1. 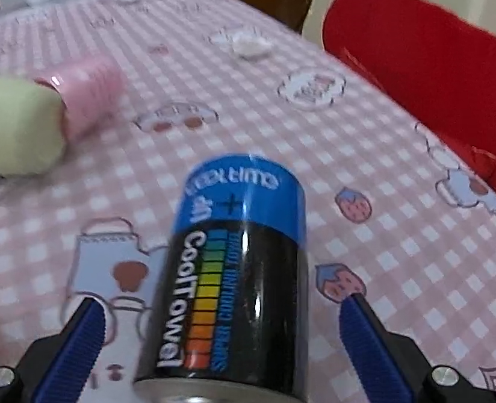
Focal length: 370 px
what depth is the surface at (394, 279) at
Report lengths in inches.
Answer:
8.3 in.
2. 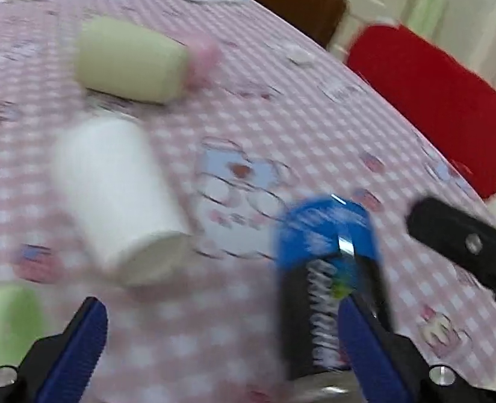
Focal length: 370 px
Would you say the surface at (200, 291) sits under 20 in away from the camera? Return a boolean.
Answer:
True
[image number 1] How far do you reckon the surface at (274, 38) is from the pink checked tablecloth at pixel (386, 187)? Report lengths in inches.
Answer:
11.4 in.
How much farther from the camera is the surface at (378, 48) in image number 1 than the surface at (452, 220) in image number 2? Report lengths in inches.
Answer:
17.3 in.
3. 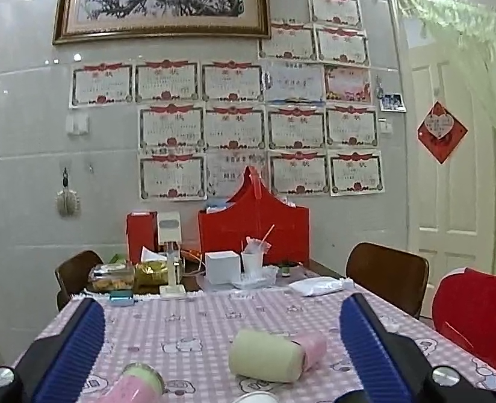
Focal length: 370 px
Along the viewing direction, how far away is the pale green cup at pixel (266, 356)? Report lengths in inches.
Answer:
20.7 in.
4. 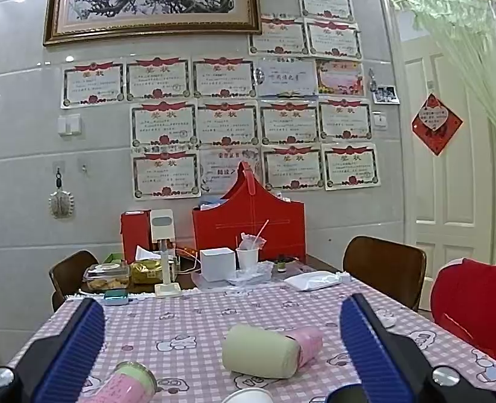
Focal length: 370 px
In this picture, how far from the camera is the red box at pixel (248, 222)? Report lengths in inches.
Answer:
53.1 in.
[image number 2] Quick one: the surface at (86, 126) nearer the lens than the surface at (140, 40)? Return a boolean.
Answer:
True
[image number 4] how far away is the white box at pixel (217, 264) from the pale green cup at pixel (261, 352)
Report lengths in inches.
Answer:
24.6 in.
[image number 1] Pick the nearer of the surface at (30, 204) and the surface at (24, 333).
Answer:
The surface at (24, 333).
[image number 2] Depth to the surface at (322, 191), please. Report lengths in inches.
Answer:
12.8 in.
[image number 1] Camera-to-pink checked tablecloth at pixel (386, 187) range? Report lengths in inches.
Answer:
10.6 in.
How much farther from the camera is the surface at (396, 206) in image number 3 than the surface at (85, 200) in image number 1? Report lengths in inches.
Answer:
57.9 in.
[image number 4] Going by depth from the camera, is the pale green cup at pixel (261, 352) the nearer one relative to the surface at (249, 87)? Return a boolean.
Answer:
True
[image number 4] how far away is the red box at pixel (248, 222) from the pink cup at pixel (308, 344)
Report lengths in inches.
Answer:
32.0 in.
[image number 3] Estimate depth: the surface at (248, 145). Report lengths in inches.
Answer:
61.5 in.
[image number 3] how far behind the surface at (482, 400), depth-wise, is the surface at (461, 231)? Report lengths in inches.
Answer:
85.7 in.
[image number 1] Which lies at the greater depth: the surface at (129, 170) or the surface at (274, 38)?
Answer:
The surface at (274, 38).
